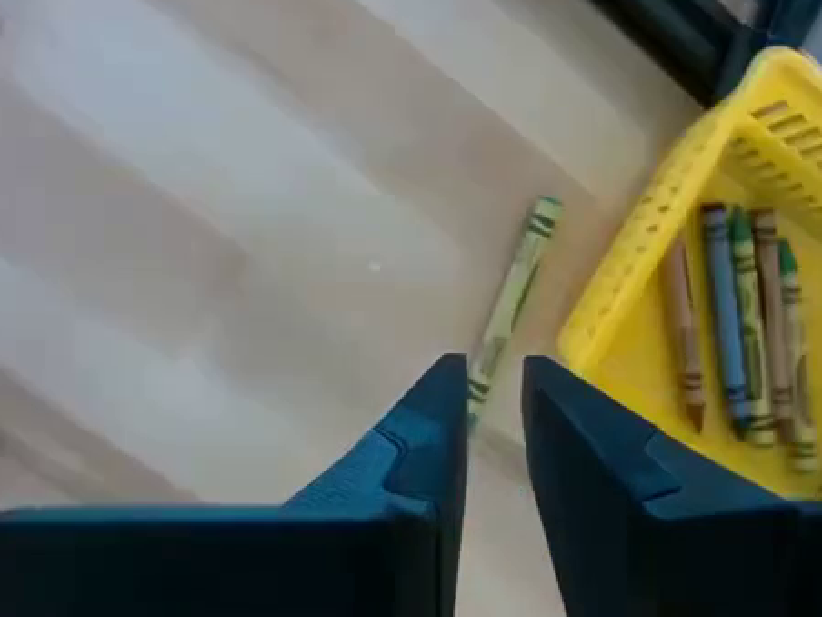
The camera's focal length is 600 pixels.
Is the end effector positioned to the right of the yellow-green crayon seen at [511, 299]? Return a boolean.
false
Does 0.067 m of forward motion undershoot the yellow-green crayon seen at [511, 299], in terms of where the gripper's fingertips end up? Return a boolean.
true
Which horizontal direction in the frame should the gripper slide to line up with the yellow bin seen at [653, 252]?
right
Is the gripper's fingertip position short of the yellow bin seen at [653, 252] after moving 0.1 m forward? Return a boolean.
false
